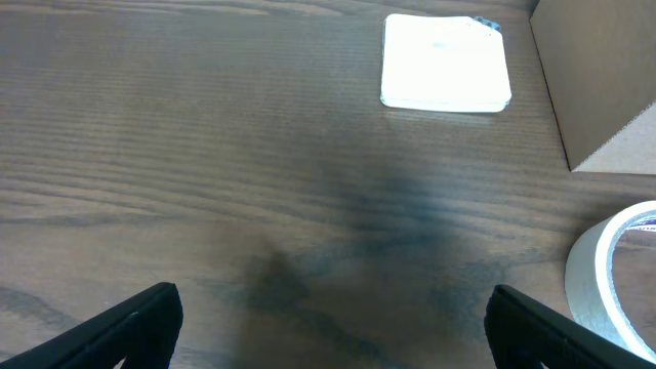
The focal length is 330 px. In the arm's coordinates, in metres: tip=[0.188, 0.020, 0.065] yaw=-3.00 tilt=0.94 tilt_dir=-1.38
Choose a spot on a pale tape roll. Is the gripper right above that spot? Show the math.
Pale tape roll: at (592, 301)
Spot straight below the gripper: (337, 326)
Error right in the picture ~ 0.111 m
Error up in the picture ~ 0.008 m
Picture right, in the arm's axes = (cos(yaw), sin(yaw)) = (cos(-3.00), sin(-3.00)) = (-0.990, -0.141)
Picture up, in the arm's axes = (-sin(yaw), cos(yaw)) = (0.141, -0.990)
Move = error right * picture right + error up * picture up = 0.111 * (-0.990, -0.141) + 0.008 * (0.141, -0.990) = (-0.109, -0.024) m
New position = tip + move = (0.188, 0.020) + (-0.109, -0.024) = (0.079, -0.004) m
Distance to move = sqrt((-0.109)**2 + (-0.024)**2) = 0.112 m
Lined up (within 0.02 m)? 0.112 >= 0.02, so no
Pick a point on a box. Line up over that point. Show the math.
Box: at (596, 34)
Spot straight below the gripper: (337, 326)
Error right in the picture ~ 0.143 m
Error up in the picture ~ 0.143 m
Picture right, in the arm's axes = (cos(yaw), sin(yaw)) = (cos(-3.00), sin(-3.00)) = (-0.990, -0.141)
Picture up, in the arm's axes = (-sin(yaw), cos(yaw)) = (0.141, -0.990)
Move = error right * picture right + error up * picture up = 0.143 * (-0.990, -0.141) + 0.143 * (0.141, -0.990) = (-0.121, -0.162) m
New position = tip + move = (0.188, 0.020) + (-0.121, -0.162) = (0.067, -0.142) m
Distance to move = sqrt((-0.121)**2 + (-0.162)**2) = 0.202 m
Lined up before the move (within 0.02 m)? 0.202 >= 0.02, so no
